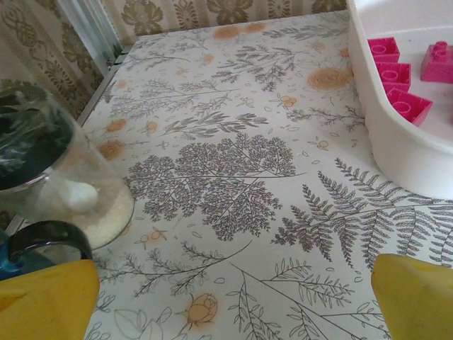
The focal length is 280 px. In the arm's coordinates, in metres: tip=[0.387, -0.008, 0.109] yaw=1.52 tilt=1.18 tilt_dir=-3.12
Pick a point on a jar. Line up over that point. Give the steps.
Jar: pixel (57, 178)
Going straight down, the gripper lands at: (259, 329)
Offset right in the picture ≈ -0.109 m
Offset up in the picture ≈ 0.069 m
Picture right, in the arm's axes = (cos(yaw), sin(yaw)) = (cos(1.52), sin(1.52)) = (0.051, 0.999)
Picture up, in the arm's axes = (-sin(yaw), cos(yaw)) = (-0.999, 0.051)
Move = offset right * picture right + offset up * picture up = -0.109 * (0.051, 0.999) + 0.069 * (-0.999, 0.051) = (-0.074, -0.105) m
Goal = tip + move = (0.387, -0.008) + (-0.074, -0.105) = (0.313, -0.113) m
Distance to move = sqrt((-0.074)^2 + (-0.105)^2) = 0.128 m
Lined up already (within 0.02 m)? 0.128 >= 0.02, so no
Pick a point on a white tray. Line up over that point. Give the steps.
White tray: pixel (413, 155)
Going straight down, the gripper lands at: (259, 329)
Offset right in the picture ≈ 0.101 m
Offset up in the picture ≈ 0.077 m
Picture right, in the arm's axes = (cos(yaw), sin(yaw)) = (cos(1.52), sin(1.52)) = (0.051, 0.999)
Picture up, in the arm's axes = (-sin(yaw), cos(yaw)) = (-0.999, 0.051)
Move = offset right * picture right + offset up * picture up = 0.101 * (0.051, 0.999) + 0.077 * (-0.999, 0.051) = (-0.072, 0.105) m
Goal = tip + move = (0.387, -0.008) + (-0.072, 0.105) = (0.315, 0.097) m
Distance to move = sqrt((-0.072)^2 + 0.105^2) = 0.127 m
Lined up already (within 0.02 m)? 0.127 >= 0.02, so no
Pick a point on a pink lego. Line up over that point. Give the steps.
Pink lego: pixel (437, 61)
Going straight down, the gripper lands at: (259, 329)
Offset right in the picture ≈ 0.178 m
Offset up in the picture ≈ 0.198 m
Picture right, in the arm's axes = (cos(yaw), sin(yaw)) = (cos(1.52), sin(1.52)) = (0.051, 0.999)
Picture up, in the arm's axes = (-sin(yaw), cos(yaw)) = (-0.999, 0.051)
Move = offset right * picture right + offset up * picture up = 0.178 * (0.051, 0.999) + 0.198 * (-0.999, 0.051) = (-0.189, 0.188) m
Goal = tip + move = (0.387, -0.008) + (-0.189, 0.188) = (0.198, 0.180) m
Distance to move = sqrt((-0.189)^2 + 0.188^2) = 0.267 m
Lined up already (within 0.02 m)? 0.267 >= 0.02, so no
